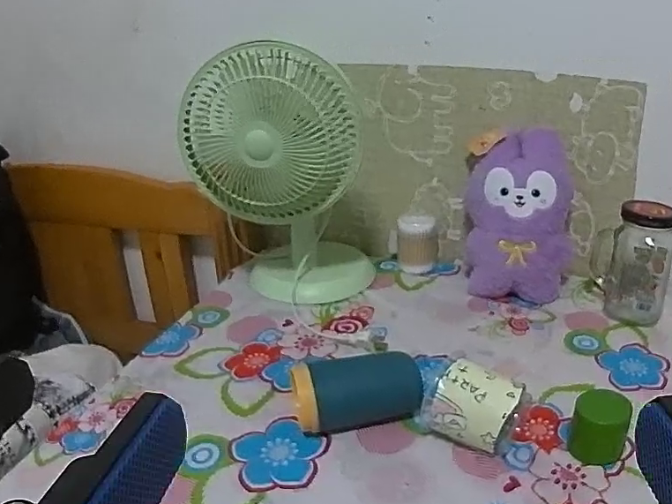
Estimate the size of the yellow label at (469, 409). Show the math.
Real size: about 6.4 cm
Edge pixels: (454, 441), (490, 370)
Size in the image = sqrt((490 - 454)^2 + (441 - 370)^2) = 80 px
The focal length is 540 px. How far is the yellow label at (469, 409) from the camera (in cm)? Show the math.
Distance = focal length * real size / size in the image = 540 * 6.4 / 80 = 43.2 cm
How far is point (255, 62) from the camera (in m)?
0.547
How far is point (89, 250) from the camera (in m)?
0.902
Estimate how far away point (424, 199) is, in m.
0.778
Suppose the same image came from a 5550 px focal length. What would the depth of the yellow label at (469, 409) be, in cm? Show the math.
Distance = focal length * real size / size in the image = 5550 * 6.4 / 80 = 444.0 cm
